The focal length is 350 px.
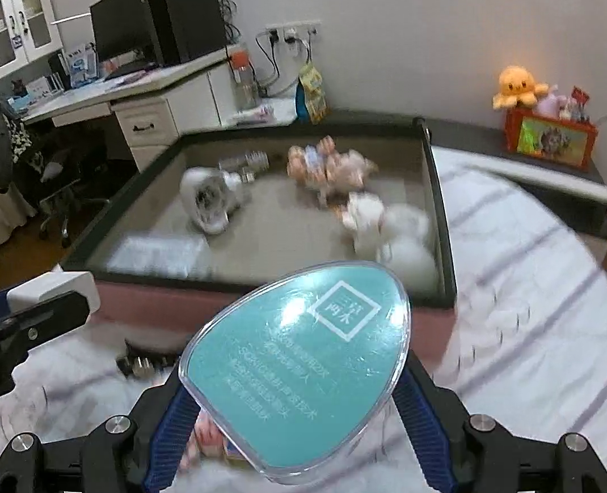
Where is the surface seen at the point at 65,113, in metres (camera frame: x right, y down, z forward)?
(-1.084, -0.635, 1.251)

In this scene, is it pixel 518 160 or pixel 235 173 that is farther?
pixel 518 160

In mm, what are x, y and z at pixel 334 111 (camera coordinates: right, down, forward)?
(128, -560, 1368)

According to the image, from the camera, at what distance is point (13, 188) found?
5.735 ft

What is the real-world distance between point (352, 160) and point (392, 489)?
26.3 cm

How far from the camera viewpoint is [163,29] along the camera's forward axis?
1.049 m

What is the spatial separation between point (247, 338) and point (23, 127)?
2118 millimetres

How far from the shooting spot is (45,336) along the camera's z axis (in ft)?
0.400

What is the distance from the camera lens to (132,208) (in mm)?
307

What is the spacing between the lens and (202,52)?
3.898 feet

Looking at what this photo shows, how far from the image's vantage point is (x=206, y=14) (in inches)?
44.41

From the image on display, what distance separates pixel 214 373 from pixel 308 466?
34 millimetres

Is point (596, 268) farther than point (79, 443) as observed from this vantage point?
Yes

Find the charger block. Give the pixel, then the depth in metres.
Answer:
(55,289), 0.140 metres

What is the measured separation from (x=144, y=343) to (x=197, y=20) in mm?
1328

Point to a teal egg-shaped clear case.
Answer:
(296, 377)

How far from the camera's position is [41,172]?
1.407m

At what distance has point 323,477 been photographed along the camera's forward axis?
0.150 metres

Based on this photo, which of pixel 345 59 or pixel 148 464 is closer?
pixel 148 464
